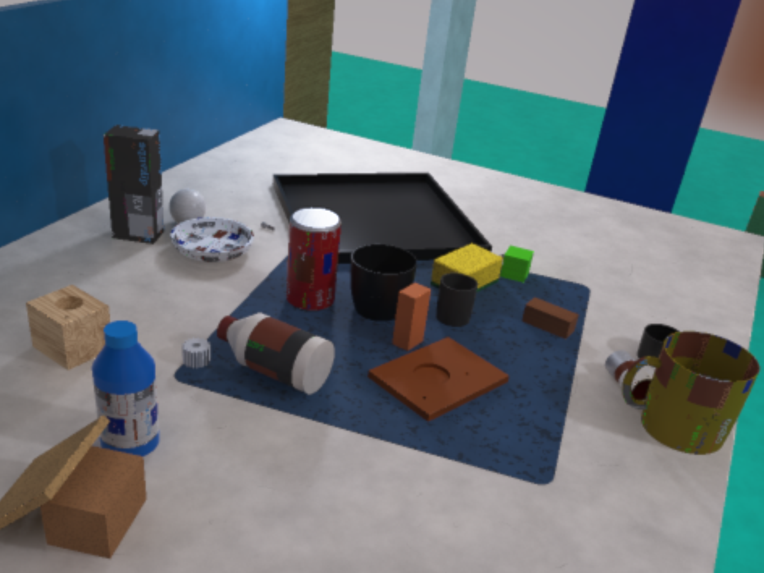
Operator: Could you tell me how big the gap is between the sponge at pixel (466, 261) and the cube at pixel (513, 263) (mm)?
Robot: 16
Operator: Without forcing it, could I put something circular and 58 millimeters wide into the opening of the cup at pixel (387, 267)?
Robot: yes
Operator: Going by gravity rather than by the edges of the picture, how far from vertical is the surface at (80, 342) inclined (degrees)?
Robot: 0
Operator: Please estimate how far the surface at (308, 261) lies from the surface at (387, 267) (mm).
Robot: 128
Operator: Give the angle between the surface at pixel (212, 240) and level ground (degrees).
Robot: 1
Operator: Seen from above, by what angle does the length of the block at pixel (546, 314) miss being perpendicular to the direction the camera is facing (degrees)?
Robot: 35
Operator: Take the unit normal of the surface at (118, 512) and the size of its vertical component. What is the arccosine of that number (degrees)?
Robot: 89
